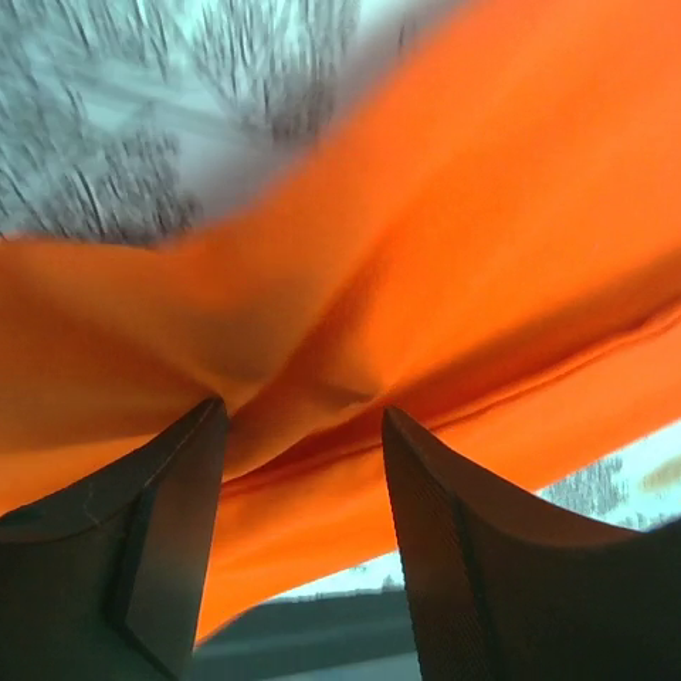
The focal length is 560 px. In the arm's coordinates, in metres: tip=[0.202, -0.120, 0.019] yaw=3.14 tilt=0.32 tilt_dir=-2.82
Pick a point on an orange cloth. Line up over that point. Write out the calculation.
Orange cloth: pixel (518, 256)
Spot straight below the gripper: (296, 406)
Error right in the picture ≈ 0.060 m
Error up in the picture ≈ 0.034 m
Picture right, in the arm's axes = (cos(yaw), sin(yaw)) = (cos(3.14), sin(3.14)) = (-1.000, 0.002)
Picture up, in the arm's axes = (-sin(yaw), cos(yaw)) = (-0.002, -1.000)
Move = error right · picture right + error up · picture up = 0.060 · (-1.000, 0.002) + 0.034 · (-0.002, -1.000) = (-0.060, -0.034) m
Goal = tip + move = (0.202, -0.120) + (-0.060, -0.034) = (0.142, -0.154) m
Distance to move = √((-0.060)² + (-0.034)²) = 0.069 m
Lined up already (within 0.02 m)? 0.069 ≥ 0.02, so no
